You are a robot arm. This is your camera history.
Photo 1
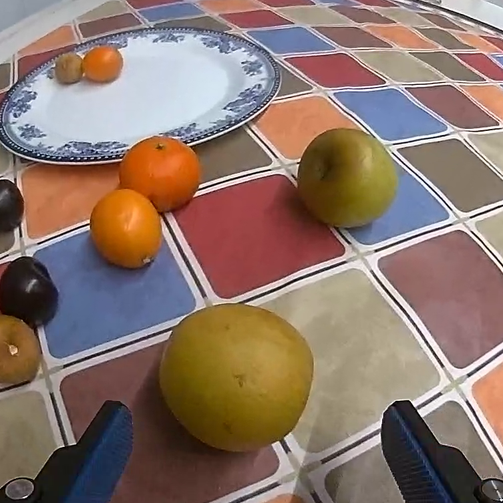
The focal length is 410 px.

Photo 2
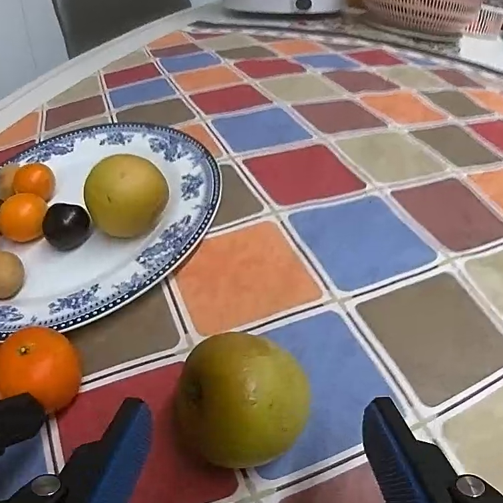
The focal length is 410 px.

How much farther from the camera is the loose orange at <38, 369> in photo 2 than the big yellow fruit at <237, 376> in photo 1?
36 mm
